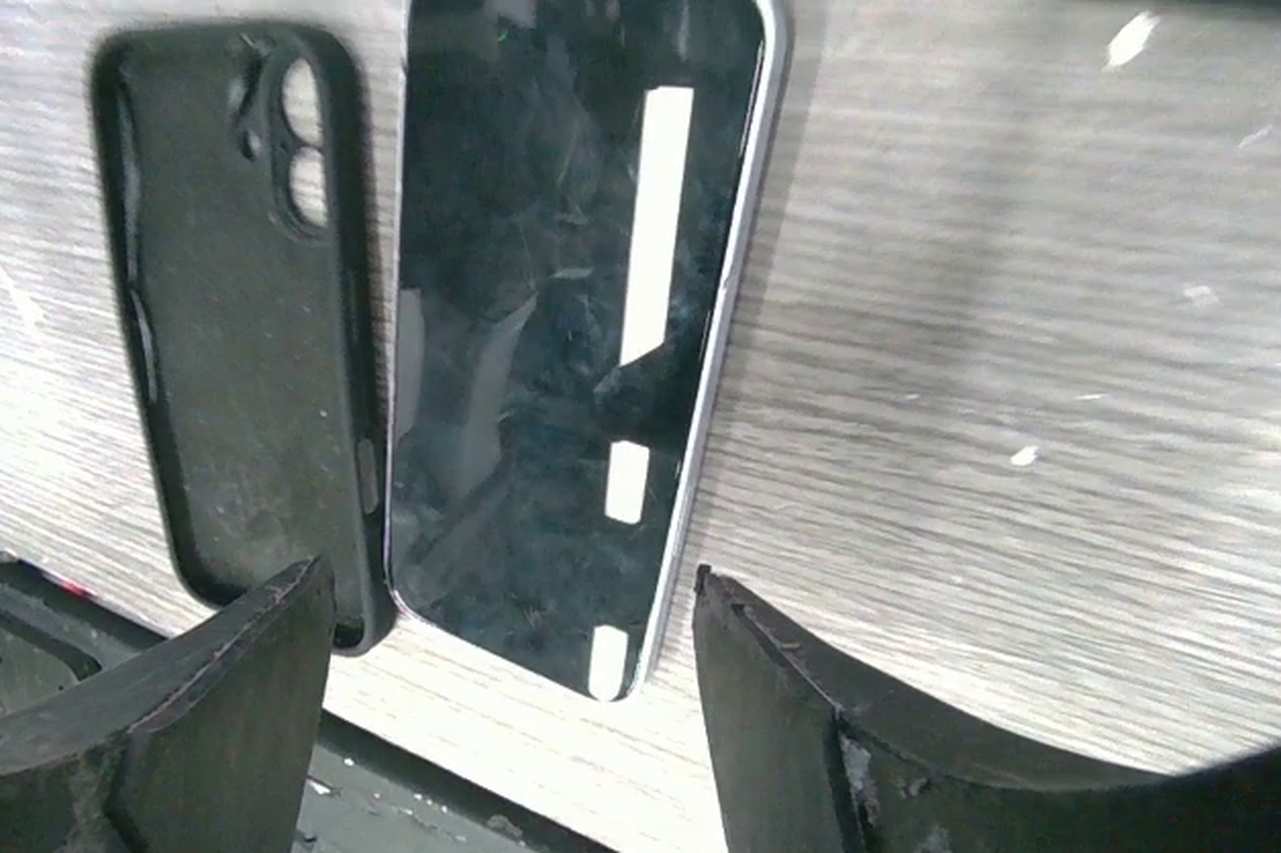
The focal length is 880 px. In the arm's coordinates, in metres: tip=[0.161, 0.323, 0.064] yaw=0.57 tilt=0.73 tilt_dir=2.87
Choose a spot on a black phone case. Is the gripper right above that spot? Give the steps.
Black phone case: pixel (243, 286)
Where the gripper would land: (615, 514)
Offset right in the image ≈ -0.104 m
Offset up in the image ≈ 0.038 m
Image right, in the arm's axes = (cos(yaw), sin(yaw)) = (cos(0.57), sin(0.57)) = (0.842, 0.540)
Image up, in the arm's axes = (-sin(yaw), cos(yaw)) = (-0.540, 0.842)
Move = offset right * image right + offset up * image up = -0.104 * (0.842, 0.540) + 0.038 * (-0.540, 0.842) = (-0.108, -0.024) m
Target = tip + move = (0.161, 0.323) + (-0.108, -0.024) = (0.053, 0.299) m
Distance to move = sqrt((-0.108)^2 + (-0.024)^2) = 0.111 m
Lined up (within 0.02 m)? 0.111 >= 0.02, so no
